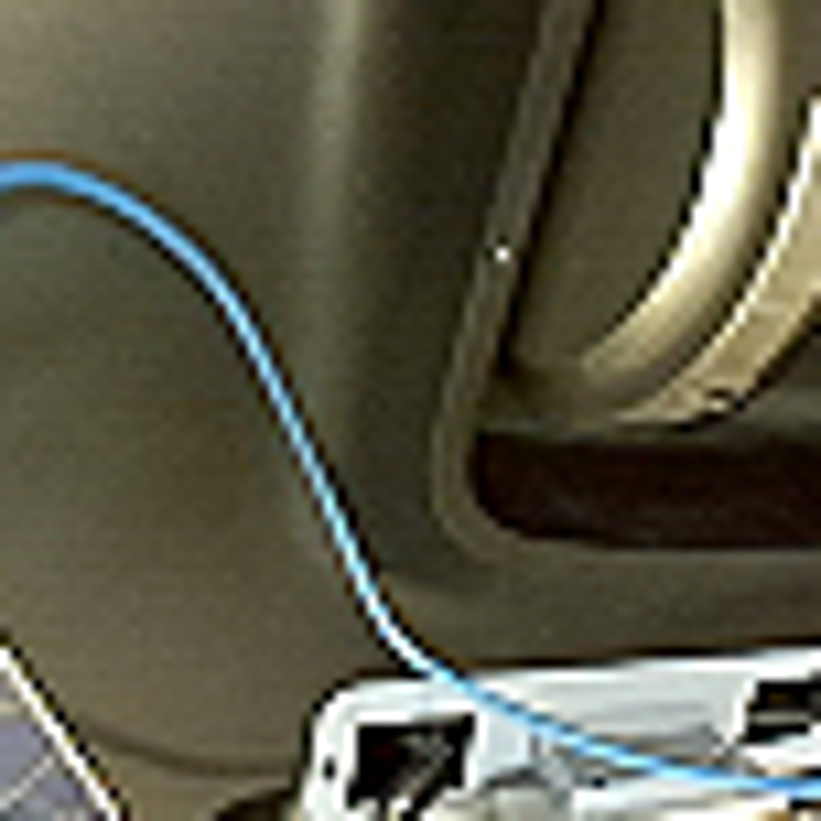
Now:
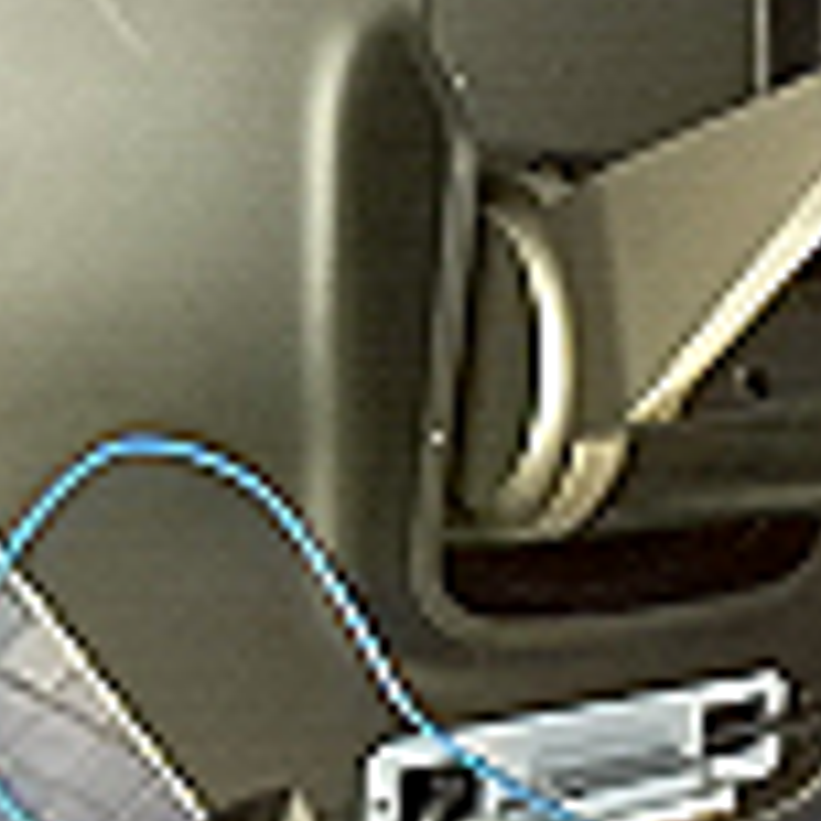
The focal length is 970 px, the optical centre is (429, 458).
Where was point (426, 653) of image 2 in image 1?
[427, 573]
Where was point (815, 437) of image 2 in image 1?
out of view
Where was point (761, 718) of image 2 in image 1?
[817, 702]
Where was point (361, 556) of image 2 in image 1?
[355, 429]
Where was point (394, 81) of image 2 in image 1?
out of view
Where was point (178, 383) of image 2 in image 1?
[109, 104]
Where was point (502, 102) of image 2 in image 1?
out of view
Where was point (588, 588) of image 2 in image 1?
[653, 513]
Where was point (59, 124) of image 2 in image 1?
out of view
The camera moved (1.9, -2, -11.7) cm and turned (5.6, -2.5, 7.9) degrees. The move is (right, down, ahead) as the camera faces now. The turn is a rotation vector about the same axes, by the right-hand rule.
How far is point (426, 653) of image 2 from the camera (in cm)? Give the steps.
Match in image 1: (427, 573)
Lens distortion: small
Corrected for the turn = (427, 573) rotated by (-5.6, 2.5, -7.9) degrees = (492, 667)
Parallax in x = 492 - 426 = 66 px
Pixels from centre = 492 - 429 = 63 px
Depth = (focal length * move right - pixels from centre * move ahead) / parallax = (970 * 1.9 - 63 * (-11.7)) / 66 = (1843 - (-737.1)) / 66 = 2580.1 / 66 = 39.1 cm
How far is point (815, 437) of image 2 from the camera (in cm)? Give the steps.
Match in image 1: out of view, so can't triangulate
Estimated depth ~ 33.5 cm
